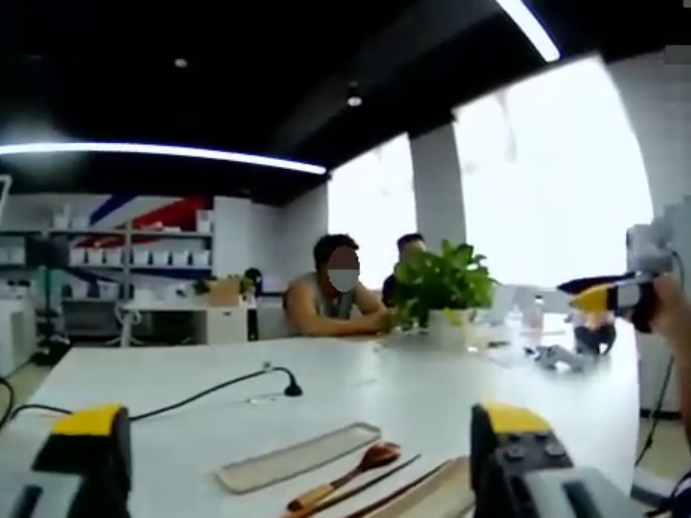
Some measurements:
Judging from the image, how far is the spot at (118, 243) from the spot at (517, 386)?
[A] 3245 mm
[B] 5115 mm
B
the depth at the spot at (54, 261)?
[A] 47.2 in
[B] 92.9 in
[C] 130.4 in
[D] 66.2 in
B
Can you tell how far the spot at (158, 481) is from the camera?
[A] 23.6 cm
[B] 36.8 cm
A
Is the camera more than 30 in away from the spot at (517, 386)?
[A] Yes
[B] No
B
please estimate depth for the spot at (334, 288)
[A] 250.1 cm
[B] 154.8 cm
B
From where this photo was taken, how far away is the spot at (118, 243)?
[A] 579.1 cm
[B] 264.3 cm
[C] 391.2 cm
C
